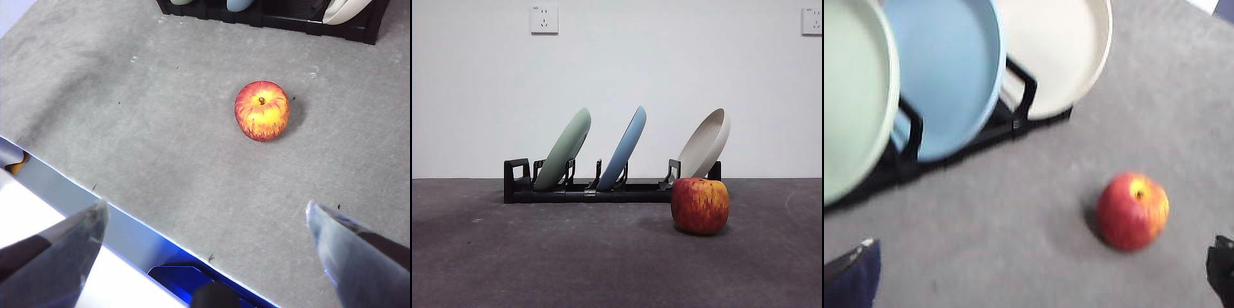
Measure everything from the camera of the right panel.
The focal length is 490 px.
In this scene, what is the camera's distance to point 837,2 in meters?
0.47

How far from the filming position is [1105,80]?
74.2 cm

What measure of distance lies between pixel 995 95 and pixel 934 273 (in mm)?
173

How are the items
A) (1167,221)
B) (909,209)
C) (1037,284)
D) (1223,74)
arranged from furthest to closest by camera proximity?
(1223,74) → (1167,221) → (909,209) → (1037,284)

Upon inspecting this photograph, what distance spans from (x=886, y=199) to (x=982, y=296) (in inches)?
5.77

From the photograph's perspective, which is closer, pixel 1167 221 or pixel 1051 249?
pixel 1051 249

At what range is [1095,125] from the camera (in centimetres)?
65.4

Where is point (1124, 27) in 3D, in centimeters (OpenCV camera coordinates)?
(17.4, -23.0, 88.5)

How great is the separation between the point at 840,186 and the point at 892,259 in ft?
0.27

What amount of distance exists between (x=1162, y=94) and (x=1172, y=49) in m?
0.15

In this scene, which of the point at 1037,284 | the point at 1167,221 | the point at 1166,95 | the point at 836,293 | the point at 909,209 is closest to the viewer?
the point at 836,293

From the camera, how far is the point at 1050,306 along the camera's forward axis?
1.443 feet

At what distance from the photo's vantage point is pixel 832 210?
48.1cm

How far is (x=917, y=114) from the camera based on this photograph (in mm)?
493

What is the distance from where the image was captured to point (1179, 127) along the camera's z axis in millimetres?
688

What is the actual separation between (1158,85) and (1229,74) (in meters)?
0.16

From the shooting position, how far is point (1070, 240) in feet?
1.65

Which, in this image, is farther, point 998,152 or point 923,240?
point 998,152

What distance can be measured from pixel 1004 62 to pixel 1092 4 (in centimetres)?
18.4

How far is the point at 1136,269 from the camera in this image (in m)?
0.49

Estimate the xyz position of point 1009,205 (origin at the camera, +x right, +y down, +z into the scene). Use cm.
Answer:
(-2.1, 5.5, 52.2)

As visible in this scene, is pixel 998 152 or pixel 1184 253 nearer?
pixel 1184 253

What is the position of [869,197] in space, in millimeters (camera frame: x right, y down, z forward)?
(-160, 44, 501)
